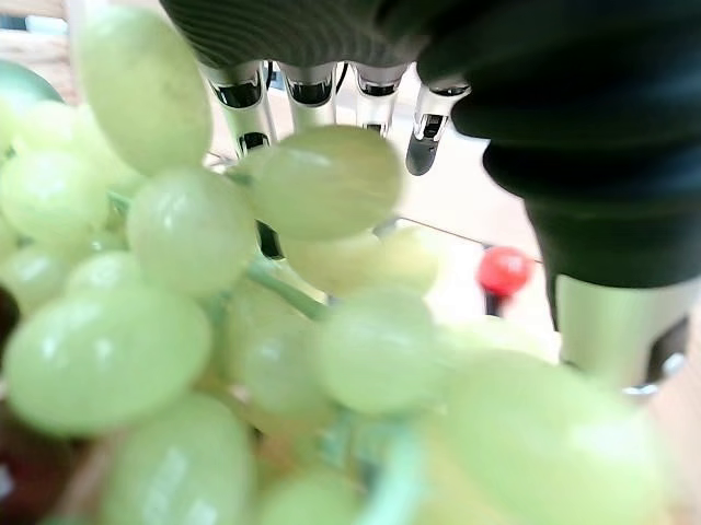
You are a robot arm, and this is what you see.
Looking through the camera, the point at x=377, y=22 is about 5.6 centimetres away.
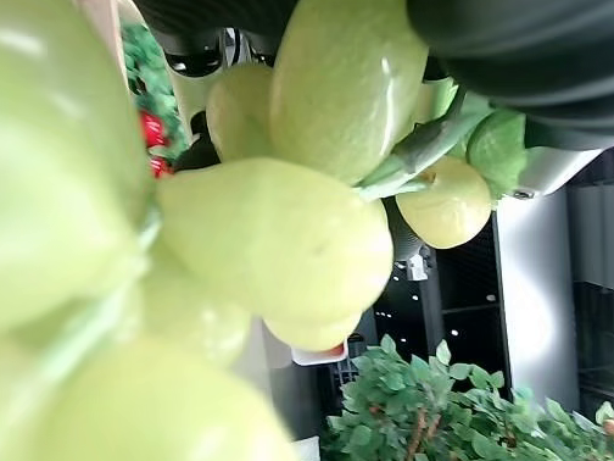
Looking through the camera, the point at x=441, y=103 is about 9.0 centimetres away.
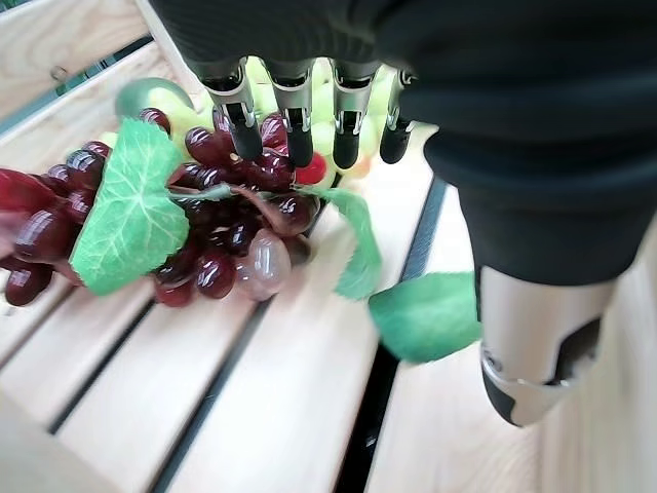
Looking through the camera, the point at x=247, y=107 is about 13.5 centimetres away.
